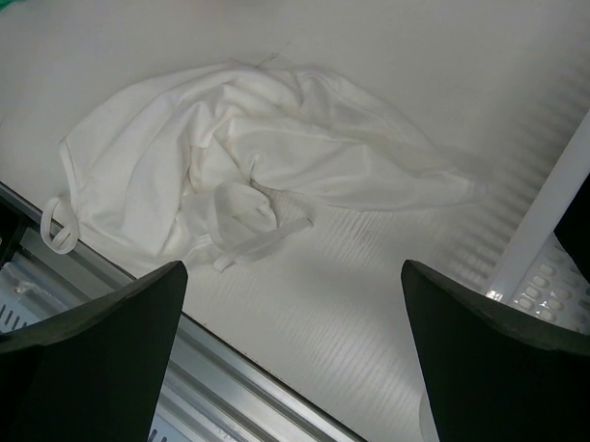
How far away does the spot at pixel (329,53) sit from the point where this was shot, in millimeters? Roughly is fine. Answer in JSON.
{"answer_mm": 320}

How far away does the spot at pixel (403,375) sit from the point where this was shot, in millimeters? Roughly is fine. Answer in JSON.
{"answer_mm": 289}

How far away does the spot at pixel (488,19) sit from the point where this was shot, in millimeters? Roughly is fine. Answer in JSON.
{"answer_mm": 290}

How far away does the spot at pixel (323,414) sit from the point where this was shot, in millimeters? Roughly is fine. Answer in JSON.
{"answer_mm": 303}

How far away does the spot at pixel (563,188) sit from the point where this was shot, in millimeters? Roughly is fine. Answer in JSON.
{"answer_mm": 178}

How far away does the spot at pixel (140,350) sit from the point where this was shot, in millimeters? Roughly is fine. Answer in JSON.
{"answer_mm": 109}

